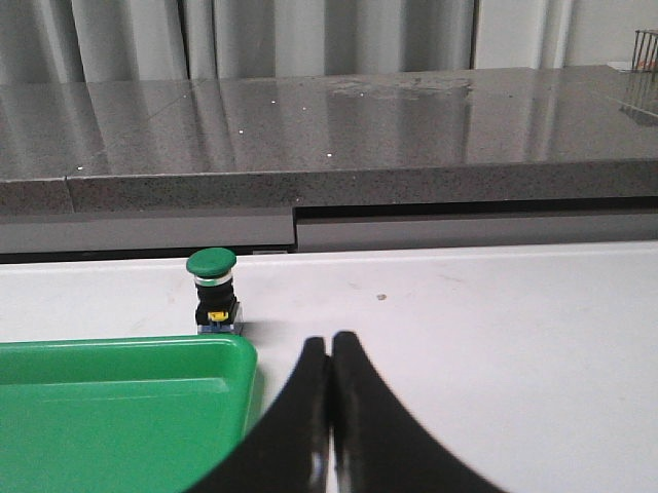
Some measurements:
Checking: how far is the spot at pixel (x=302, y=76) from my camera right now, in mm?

Approximately 1103 mm.

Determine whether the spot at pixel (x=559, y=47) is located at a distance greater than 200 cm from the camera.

Nope.

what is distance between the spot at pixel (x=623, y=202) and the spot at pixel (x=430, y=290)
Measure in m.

Approximately 0.243 m.

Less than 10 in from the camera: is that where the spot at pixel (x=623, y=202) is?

Nope.

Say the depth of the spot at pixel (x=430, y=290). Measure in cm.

Approximately 48.8 cm.

